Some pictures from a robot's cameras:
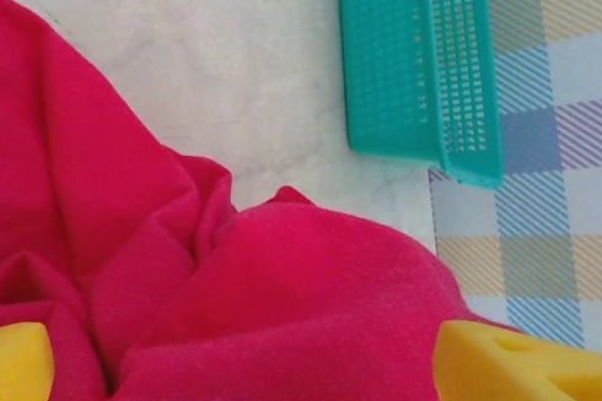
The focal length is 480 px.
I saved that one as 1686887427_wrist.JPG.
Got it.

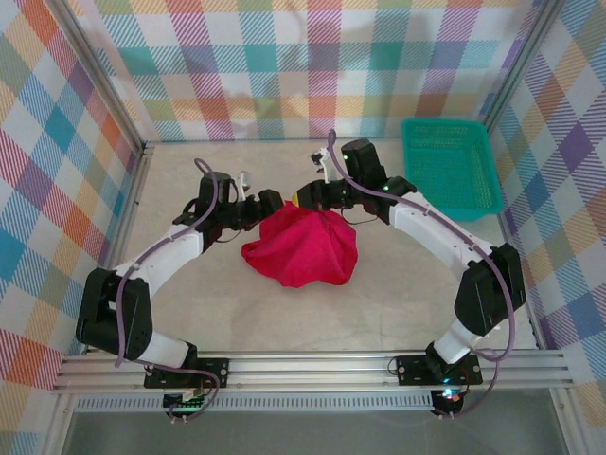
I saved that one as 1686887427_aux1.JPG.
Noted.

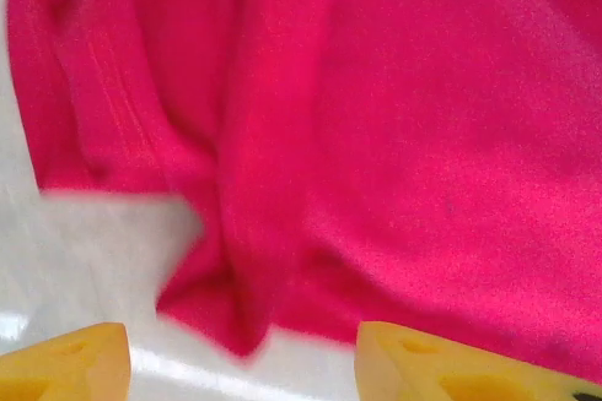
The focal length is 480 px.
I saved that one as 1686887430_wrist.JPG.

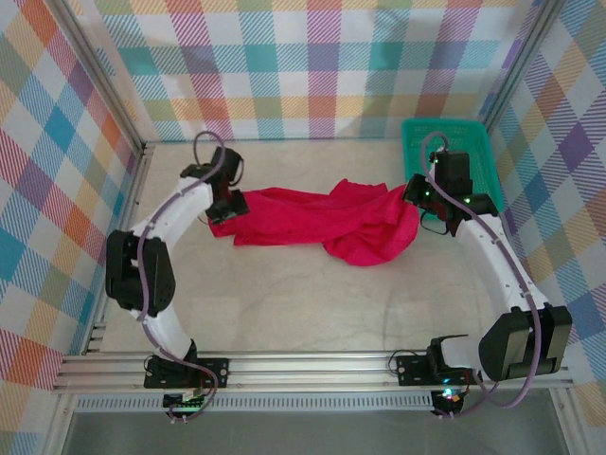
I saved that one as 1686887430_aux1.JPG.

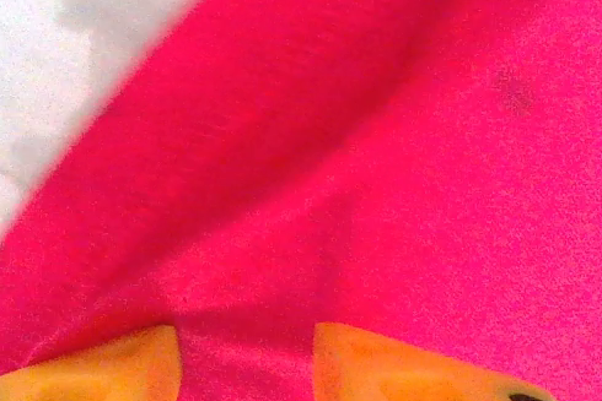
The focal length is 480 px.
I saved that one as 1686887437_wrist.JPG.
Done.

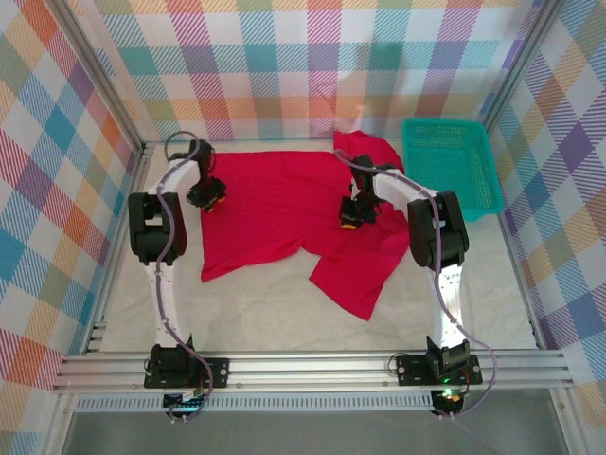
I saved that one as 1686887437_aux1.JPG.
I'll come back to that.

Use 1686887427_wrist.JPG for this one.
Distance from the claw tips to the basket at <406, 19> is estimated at forty-two centimetres.
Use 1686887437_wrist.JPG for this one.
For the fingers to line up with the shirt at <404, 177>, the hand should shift three centimetres to the right.
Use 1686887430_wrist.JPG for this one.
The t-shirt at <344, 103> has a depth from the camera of seventeen centimetres.
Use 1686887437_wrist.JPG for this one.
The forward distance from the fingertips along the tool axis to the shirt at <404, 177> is one centimetre.
